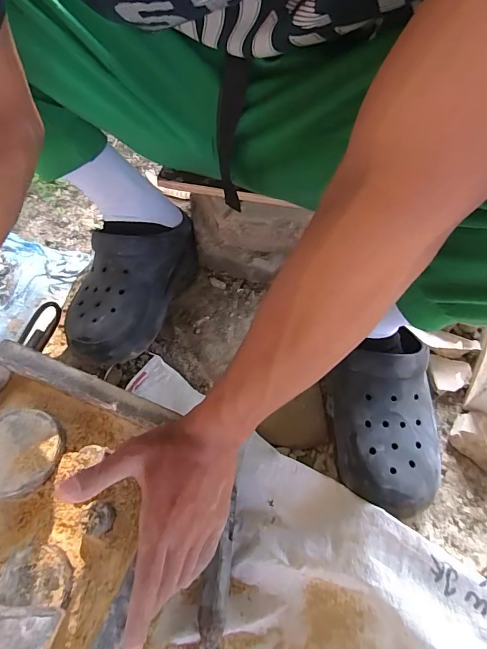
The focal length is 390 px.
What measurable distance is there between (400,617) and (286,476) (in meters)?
0.146

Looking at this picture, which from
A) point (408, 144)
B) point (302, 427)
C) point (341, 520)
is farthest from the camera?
point (302, 427)

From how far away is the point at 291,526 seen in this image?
1.422ft

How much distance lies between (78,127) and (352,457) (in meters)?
0.469

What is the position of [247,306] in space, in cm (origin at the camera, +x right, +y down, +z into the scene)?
(0.6, -2.9, 58.2)

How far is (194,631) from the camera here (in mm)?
414

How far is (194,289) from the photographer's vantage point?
59.4 cm

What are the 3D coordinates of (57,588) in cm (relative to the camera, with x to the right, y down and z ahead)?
(-14.2, 20.1, 32.8)

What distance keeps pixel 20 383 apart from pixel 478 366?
546 mm

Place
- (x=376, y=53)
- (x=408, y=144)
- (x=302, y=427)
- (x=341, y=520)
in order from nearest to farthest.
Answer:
(x=408, y=144) → (x=376, y=53) → (x=341, y=520) → (x=302, y=427)

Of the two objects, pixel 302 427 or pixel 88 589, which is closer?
pixel 88 589

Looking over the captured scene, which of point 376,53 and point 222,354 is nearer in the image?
point 376,53

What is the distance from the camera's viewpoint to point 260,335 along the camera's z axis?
244mm

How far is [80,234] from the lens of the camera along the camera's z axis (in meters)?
0.641

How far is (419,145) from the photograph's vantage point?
145 mm

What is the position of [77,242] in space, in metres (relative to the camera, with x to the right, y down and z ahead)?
(-0.268, -0.135, 0.634)

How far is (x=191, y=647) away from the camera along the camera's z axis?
411 mm

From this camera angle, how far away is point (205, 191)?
52.6cm

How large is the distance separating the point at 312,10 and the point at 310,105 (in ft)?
0.307

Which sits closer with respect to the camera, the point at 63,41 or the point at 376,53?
the point at 376,53

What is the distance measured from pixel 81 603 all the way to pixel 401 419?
0.333 meters

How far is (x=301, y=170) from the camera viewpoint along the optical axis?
34.9 cm

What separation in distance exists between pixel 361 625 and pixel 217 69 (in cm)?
52.4
